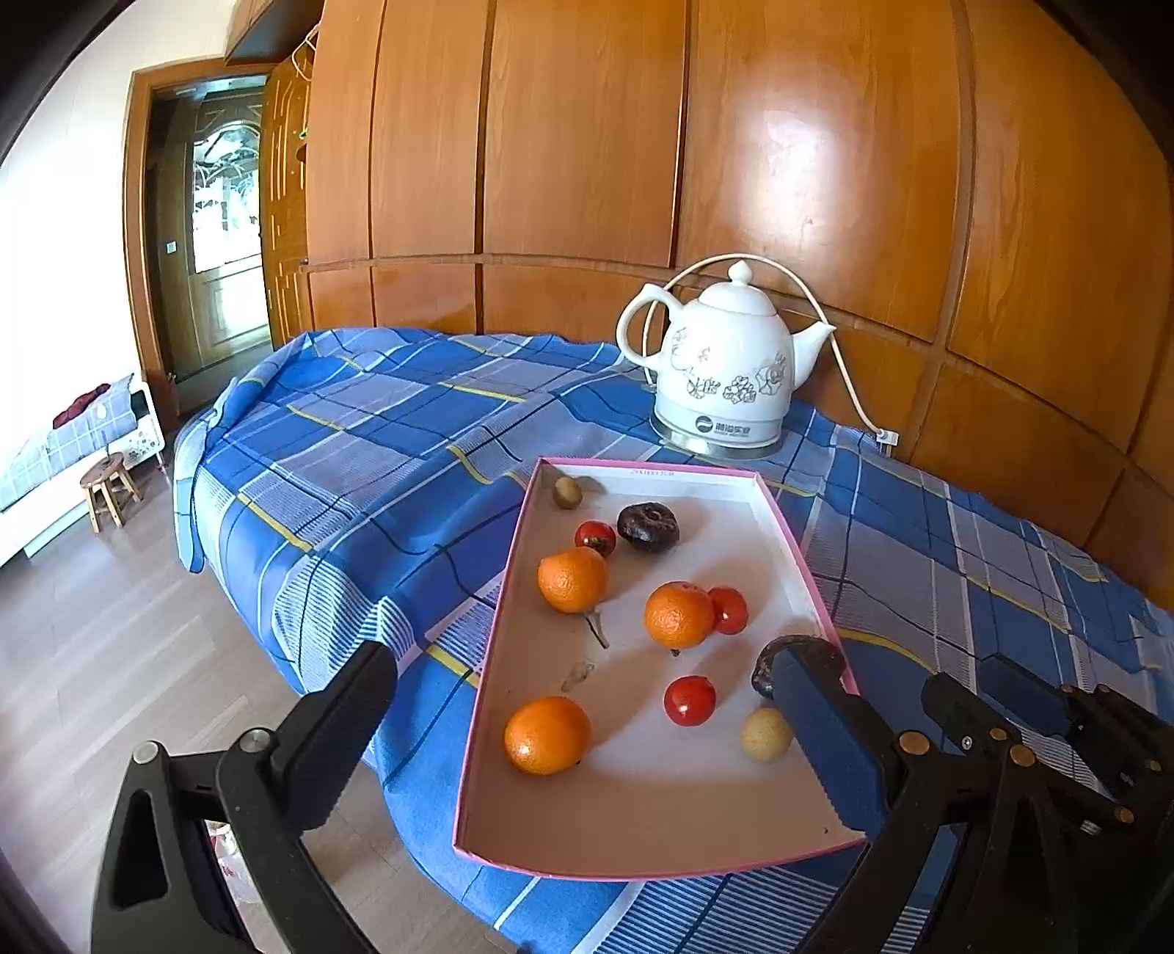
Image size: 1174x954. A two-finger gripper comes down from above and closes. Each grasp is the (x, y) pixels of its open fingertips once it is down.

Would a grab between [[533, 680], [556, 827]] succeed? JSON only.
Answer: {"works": true}

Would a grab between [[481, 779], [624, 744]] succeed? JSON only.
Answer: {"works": false, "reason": "blocked"}

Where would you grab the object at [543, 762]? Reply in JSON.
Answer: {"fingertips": [[530, 694], [580, 803]]}

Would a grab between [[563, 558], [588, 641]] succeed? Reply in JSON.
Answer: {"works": true}

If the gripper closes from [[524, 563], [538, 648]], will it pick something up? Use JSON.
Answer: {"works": false, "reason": "slips"}

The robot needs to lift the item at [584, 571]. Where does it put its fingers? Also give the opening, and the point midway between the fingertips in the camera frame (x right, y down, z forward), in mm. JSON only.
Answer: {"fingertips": [[529, 582], [619, 598]], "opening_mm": 57, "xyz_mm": [-6, 48, 273]}

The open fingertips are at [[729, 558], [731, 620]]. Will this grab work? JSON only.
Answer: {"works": false, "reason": "misses"}

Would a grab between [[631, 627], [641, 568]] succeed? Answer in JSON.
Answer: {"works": false, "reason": "slips"}

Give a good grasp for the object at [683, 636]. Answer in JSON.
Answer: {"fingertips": [[637, 612], [715, 647]]}

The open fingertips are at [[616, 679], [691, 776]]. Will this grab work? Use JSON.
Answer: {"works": false, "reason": "slips"}

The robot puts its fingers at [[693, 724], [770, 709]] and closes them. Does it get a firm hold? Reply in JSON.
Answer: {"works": false, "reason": "finger_hits_object"}

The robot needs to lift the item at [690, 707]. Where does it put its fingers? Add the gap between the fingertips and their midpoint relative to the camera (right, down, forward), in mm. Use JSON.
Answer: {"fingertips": [[639, 713], [727, 709]], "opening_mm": 47, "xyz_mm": [51, 101, 208]}

